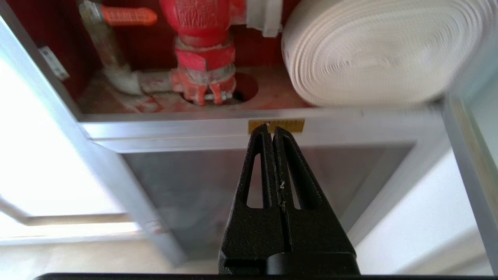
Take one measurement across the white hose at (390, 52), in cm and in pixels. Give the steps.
Physical size ~ 26.7 cm
Edges: (283, 52), (472, 52)
Size in the image = 472 - 283 = 189 px
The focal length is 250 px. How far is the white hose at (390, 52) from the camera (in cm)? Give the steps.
Distance from the camera = focal length * physical size / size in the image = 250 * 26.7 / 189 = 35.3 cm
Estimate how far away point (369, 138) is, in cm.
43.9
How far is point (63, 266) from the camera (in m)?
1.161
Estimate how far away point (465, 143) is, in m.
0.328
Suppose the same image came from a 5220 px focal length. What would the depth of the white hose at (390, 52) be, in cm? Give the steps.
Distance from the camera = focal length * physical size / size in the image = 5220 * 26.7 / 189 = 737.4 cm
